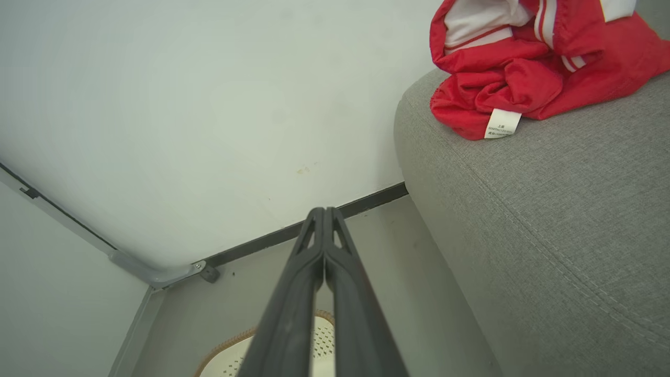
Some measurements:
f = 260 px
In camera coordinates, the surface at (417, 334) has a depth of 19.8 inches.
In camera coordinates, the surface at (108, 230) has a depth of 29.7 inches.
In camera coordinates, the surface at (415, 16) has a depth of 19.1 inches.
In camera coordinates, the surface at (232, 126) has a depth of 23.3 inches.
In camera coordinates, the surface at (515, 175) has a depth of 9.4 inches.
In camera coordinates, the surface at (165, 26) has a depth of 18.2 inches.
